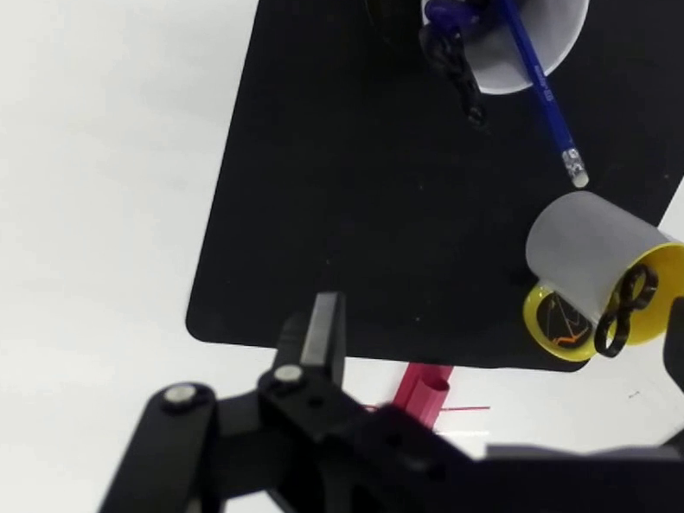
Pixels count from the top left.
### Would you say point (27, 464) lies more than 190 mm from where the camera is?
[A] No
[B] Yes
B

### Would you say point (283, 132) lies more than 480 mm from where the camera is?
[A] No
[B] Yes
A

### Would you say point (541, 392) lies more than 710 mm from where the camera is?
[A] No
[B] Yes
A

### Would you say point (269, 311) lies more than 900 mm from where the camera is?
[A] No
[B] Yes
A

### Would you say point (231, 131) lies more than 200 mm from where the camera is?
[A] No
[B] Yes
B

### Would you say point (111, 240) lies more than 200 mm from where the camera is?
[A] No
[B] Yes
B

